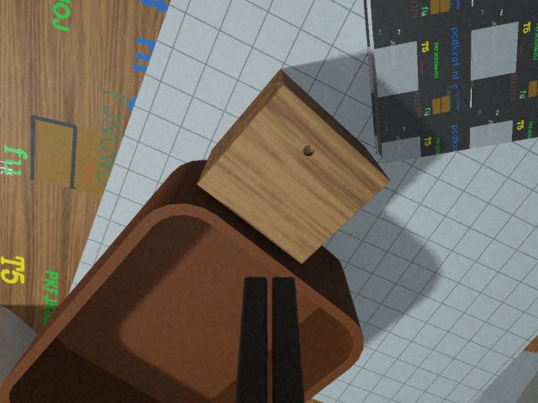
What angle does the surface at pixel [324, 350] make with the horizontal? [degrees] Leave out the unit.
90
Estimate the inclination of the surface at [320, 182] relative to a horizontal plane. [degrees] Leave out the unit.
0
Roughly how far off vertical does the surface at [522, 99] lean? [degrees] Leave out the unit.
90
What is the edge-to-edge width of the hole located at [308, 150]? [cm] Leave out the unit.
0.7
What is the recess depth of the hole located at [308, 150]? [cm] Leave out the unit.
0.5
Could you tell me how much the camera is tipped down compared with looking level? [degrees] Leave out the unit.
66
